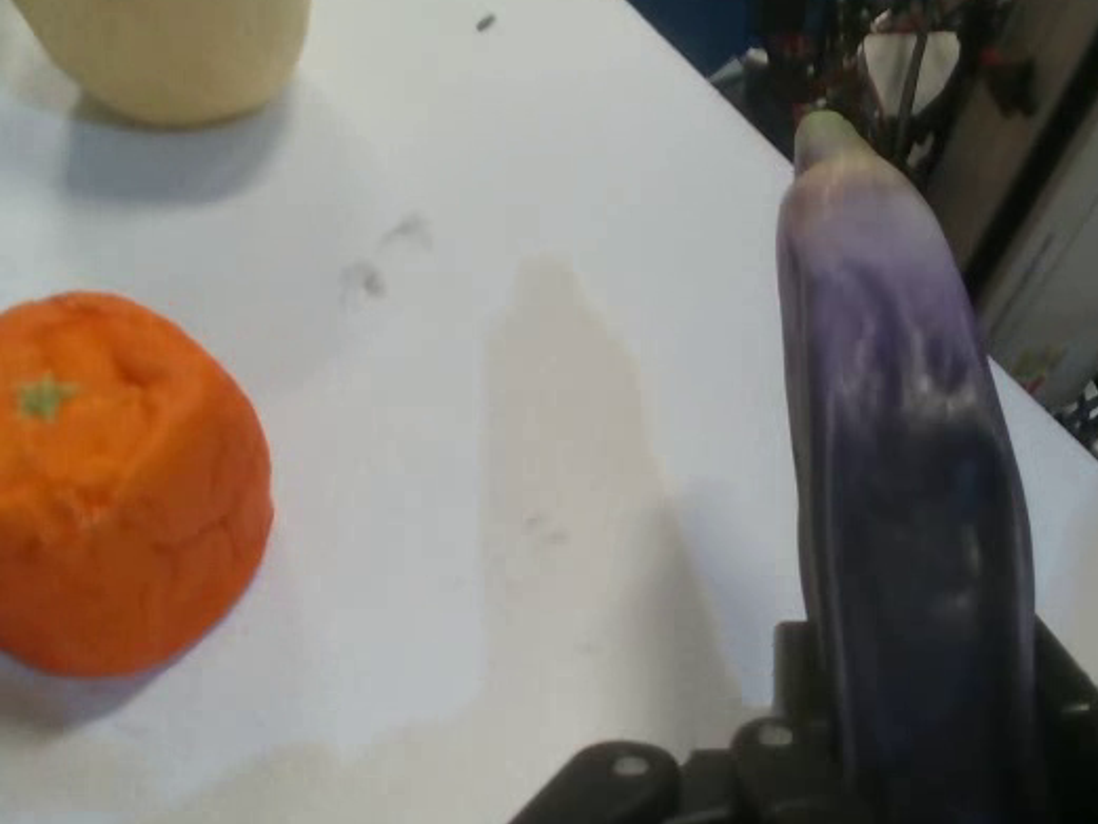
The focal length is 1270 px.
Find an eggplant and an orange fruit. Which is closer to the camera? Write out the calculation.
Eggplant: pixel (909, 580), depth ≈ 15.4 cm
Orange fruit: pixel (119, 483), depth ≈ 21.1 cm
Comparison: 15.4 < 21.1
Closer to the camera: eggplant
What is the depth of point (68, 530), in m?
0.208
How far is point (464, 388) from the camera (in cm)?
29.5
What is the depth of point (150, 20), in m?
0.282
